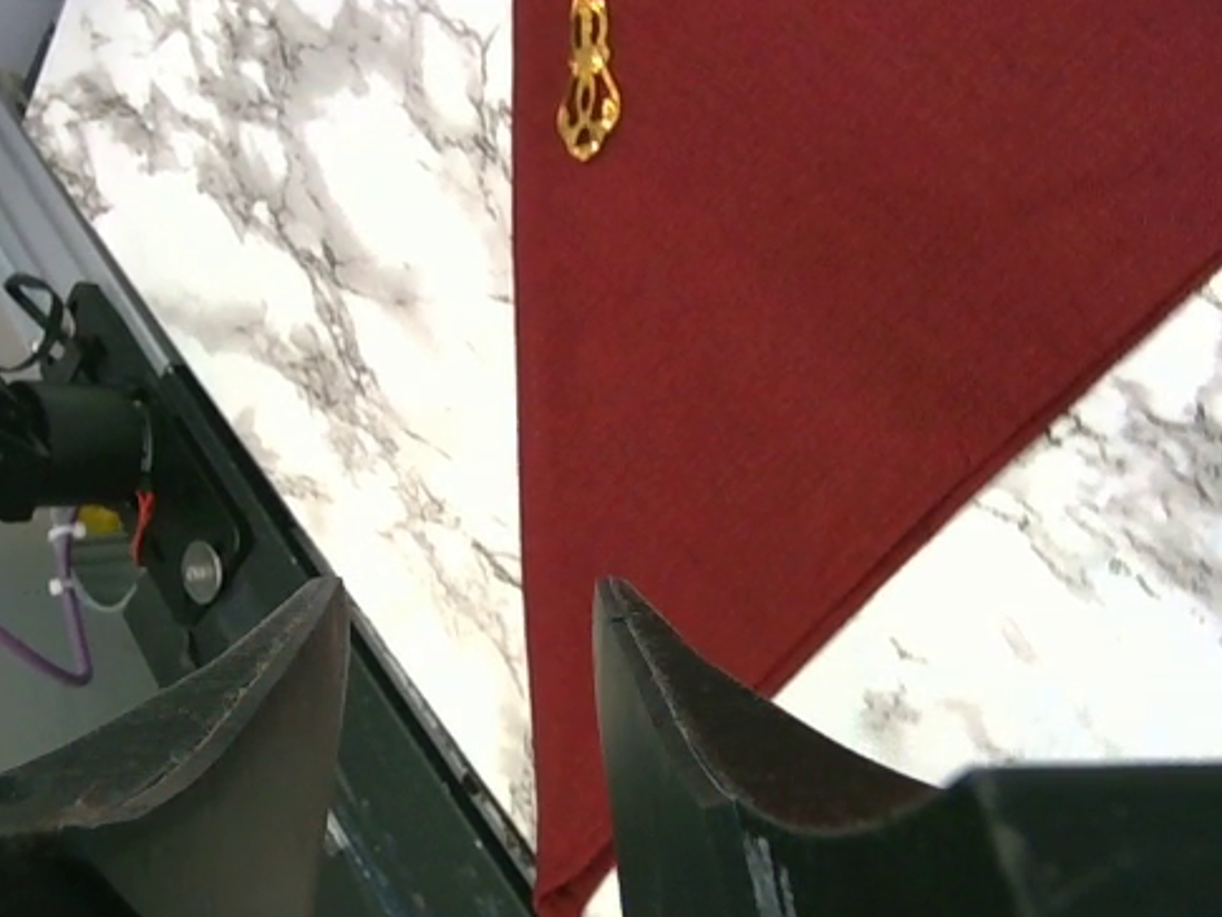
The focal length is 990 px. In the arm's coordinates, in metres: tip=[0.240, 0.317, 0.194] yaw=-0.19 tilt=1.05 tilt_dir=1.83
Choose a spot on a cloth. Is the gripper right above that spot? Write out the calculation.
Cloth: pixel (963, 112)
Going straight down, the gripper lands at: (857, 546)
Error right in the image: about 0.033 m
Error up in the image: about 0.119 m
Image right, in the arm's axes = (cos(yaw), sin(yaw)) = (cos(-0.19), sin(-0.19)) = (0.982, -0.189)
Image up, in the arm's axes = (-sin(yaw), cos(yaw)) = (0.189, 0.982)
Move = error right * image right + error up * image up = 0.033 * (0.982, -0.189) + 0.119 * (0.189, 0.982) = (0.055, 0.111) m
Target = tip + move = (0.240, 0.317) + (0.055, 0.111) = (0.295, 0.428) m
Distance to move = sqrt(0.055^2 + 0.111^2) = 0.124 m
Lined up (within 0.02 m)? 0.124 >= 0.02, so no
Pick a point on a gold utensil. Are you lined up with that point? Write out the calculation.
Gold utensil: pixel (588, 114)
Going straight down, the gripper lands at: (857, 546)
Error right in the image: about -0.086 m
Error up in the image: about 0.147 m
Image right, in the arm's axes = (cos(yaw), sin(yaw)) = (cos(-0.19), sin(-0.19)) = (0.982, -0.189)
Image up, in the arm's axes = (-sin(yaw), cos(yaw)) = (0.189, 0.982)
Move = error right * image right + error up * image up = -0.086 * (0.982, -0.189) + 0.147 * (0.189, 0.982) = (-0.057, 0.161) m
Target = tip + move = (0.240, 0.317) + (-0.057, 0.161) = (0.183, 0.478) m
Distance to move = sqrt((-0.057)^2 + 0.161^2) = 0.171 m
Lined up (within 0.02 m)? 0.171 >= 0.02, so no
